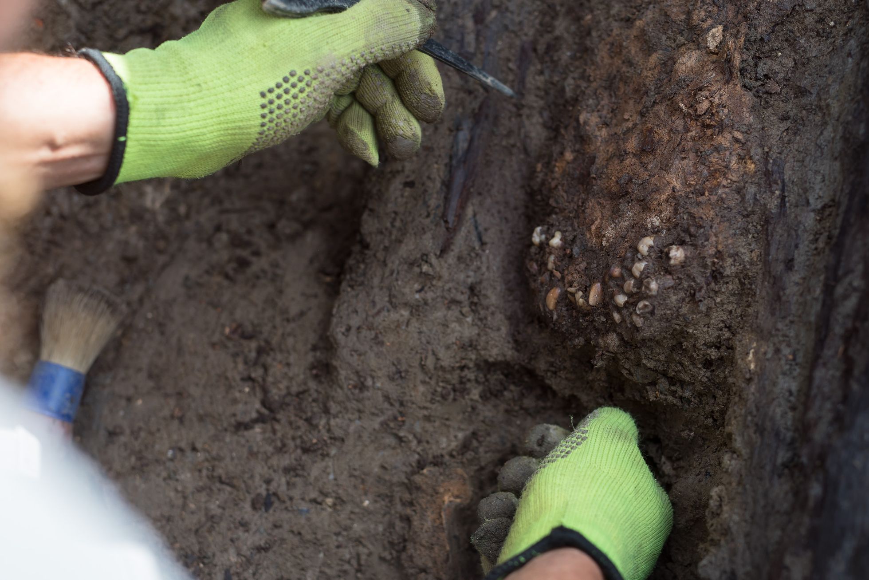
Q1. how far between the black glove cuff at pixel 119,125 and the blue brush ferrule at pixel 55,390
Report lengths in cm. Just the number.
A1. 24.3

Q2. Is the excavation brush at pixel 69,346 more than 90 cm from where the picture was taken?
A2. No.

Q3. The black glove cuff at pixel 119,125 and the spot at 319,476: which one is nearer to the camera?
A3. black glove cuff at pixel 119,125

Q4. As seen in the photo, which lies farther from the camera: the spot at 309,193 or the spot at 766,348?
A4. spot at 309,193

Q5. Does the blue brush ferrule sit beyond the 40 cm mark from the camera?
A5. Yes.

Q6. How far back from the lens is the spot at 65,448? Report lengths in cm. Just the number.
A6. 63.6

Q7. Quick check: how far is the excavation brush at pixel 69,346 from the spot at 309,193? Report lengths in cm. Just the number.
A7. 21.0

